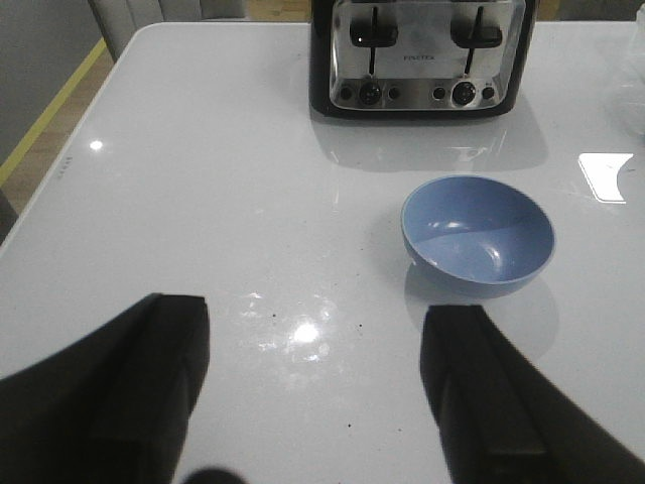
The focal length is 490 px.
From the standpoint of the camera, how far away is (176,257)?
0.495 meters

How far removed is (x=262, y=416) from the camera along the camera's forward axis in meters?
0.383

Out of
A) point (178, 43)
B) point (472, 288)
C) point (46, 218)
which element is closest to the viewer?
point (472, 288)

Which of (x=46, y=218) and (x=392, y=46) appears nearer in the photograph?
(x=46, y=218)

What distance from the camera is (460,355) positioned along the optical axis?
3.63 inches

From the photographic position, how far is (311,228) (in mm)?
521

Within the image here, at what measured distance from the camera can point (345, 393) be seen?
1.293 feet

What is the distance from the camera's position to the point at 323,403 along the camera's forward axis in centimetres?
38.9

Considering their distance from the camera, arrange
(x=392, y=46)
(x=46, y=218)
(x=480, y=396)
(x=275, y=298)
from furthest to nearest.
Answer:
(x=392, y=46), (x=46, y=218), (x=275, y=298), (x=480, y=396)

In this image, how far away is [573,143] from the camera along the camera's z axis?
0.612m

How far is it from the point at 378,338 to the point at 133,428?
36.8 centimetres

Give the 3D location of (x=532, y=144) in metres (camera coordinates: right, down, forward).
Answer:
(0.258, -0.092, 0.614)

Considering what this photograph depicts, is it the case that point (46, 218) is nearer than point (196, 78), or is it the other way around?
point (46, 218)

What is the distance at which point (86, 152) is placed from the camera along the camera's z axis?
61.6 centimetres

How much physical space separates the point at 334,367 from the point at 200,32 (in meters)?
0.650

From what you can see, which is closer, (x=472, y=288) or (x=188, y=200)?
(x=472, y=288)

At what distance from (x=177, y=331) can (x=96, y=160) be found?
571 mm

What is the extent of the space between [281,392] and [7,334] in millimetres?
250

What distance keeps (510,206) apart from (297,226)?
8.42 inches

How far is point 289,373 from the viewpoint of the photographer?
407 mm

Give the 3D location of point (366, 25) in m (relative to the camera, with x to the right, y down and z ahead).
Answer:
(0.049, -0.219, 0.561)

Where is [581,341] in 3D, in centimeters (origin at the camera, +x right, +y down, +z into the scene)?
(21.9, 10.3, 42.3)

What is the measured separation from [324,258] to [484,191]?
17.3 centimetres
